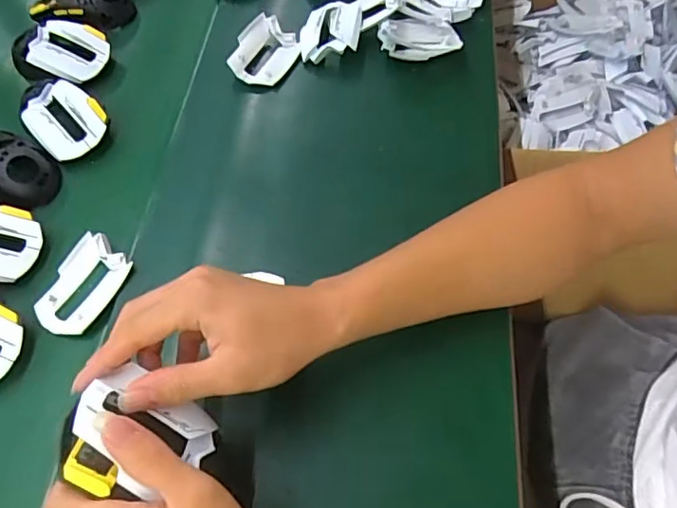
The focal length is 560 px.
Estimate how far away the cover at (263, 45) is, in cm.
57.4
